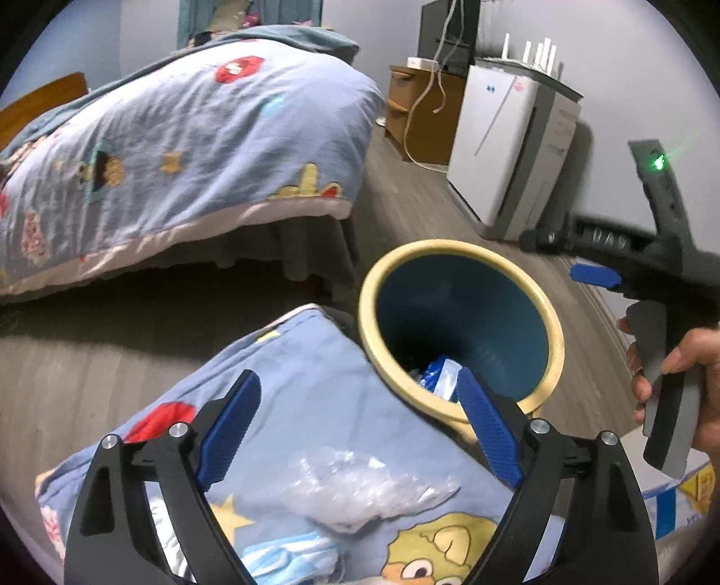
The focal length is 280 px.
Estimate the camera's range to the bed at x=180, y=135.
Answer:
about 11.4 inches
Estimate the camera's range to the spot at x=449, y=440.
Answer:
about 8.9 inches
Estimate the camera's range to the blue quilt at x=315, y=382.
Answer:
about 10.1 inches
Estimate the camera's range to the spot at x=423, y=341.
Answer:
about 19.2 inches
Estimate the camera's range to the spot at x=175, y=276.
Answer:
about 25.2 inches
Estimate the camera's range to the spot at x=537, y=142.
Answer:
about 23.3 inches
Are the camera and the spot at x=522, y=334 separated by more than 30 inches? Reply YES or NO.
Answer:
NO
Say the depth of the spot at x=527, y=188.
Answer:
about 28.1 inches
